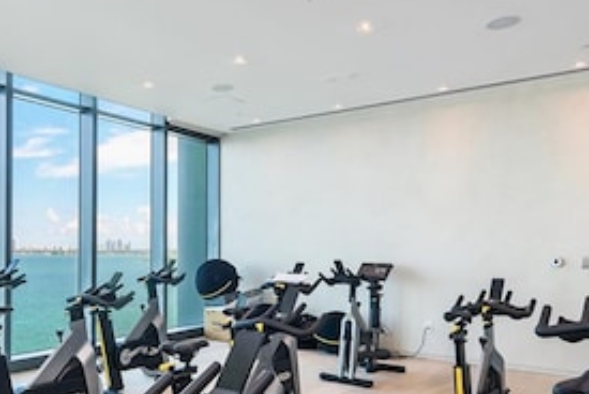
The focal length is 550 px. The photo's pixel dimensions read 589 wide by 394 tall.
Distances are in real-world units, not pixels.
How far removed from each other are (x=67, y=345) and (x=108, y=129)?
3943 mm

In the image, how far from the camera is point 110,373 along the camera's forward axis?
4.74 meters

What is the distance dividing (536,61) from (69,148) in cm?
512

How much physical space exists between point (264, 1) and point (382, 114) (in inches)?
148

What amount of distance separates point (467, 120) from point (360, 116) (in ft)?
4.47

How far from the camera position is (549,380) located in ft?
20.3

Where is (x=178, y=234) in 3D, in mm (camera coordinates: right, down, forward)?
(-1887, 612, 8494)

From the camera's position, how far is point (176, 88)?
638 centimetres

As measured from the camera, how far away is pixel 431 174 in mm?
7371

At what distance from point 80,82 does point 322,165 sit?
142 inches

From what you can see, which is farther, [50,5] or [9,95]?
[9,95]

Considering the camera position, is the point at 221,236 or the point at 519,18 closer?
the point at 519,18

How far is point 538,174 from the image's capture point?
6798mm

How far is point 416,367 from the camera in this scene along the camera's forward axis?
661 centimetres

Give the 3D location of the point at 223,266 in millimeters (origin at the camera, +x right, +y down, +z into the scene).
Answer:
(-1105, 1058, 8038)

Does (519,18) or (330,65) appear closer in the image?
(519,18)

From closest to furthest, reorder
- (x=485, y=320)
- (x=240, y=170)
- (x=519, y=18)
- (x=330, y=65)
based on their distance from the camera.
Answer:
(x=485, y=320) < (x=519, y=18) < (x=330, y=65) < (x=240, y=170)

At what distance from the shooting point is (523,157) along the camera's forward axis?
22.6 ft

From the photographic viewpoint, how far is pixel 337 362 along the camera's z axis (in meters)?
6.68

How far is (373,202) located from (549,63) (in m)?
2.55

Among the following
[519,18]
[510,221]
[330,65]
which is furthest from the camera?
[510,221]

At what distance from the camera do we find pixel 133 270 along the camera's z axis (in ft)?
24.8

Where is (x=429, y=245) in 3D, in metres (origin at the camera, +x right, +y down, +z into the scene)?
(1.61, 0.65, 7.26)
